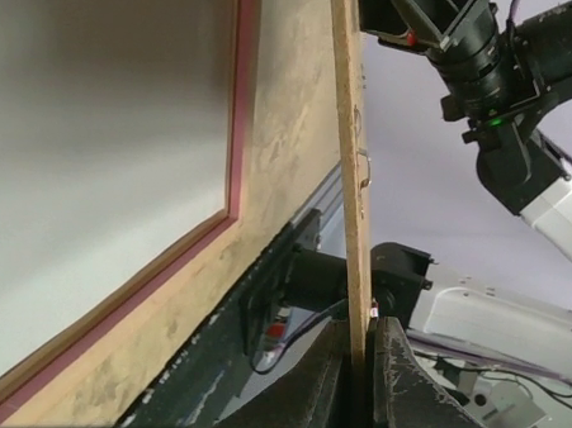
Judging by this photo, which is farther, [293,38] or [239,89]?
[293,38]

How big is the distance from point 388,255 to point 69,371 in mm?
344

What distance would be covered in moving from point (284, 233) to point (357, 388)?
47.6 cm

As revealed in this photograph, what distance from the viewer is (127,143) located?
29.2 cm

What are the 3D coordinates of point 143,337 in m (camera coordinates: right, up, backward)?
(-0.086, -0.078, -0.360)

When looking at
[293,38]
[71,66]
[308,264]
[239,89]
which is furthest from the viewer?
[308,264]

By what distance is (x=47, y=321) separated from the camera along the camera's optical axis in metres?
0.268

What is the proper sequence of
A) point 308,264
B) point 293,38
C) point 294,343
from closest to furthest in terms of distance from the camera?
point 293,38 → point 308,264 → point 294,343

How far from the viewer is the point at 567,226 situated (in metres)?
0.426

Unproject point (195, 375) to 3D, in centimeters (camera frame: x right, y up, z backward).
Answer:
(-6.8, -12.6, -44.1)

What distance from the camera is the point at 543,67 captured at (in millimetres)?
391

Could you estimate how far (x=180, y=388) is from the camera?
41.9cm

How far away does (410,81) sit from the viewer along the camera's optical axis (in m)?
0.740

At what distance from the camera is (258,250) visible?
52.5 centimetres

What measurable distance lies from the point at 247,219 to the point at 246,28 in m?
0.161

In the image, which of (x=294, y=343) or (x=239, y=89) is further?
(x=294, y=343)

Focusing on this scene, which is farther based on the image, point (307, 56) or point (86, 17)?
point (307, 56)

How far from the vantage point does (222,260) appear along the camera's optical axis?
0.451 meters

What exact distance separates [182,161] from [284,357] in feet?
1.148

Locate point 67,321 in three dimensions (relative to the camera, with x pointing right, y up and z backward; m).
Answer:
(-0.101, -0.052, -0.282)

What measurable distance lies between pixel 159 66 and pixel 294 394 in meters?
0.245

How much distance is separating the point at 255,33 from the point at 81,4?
17.5 centimetres

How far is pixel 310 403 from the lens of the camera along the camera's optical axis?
0.284 feet
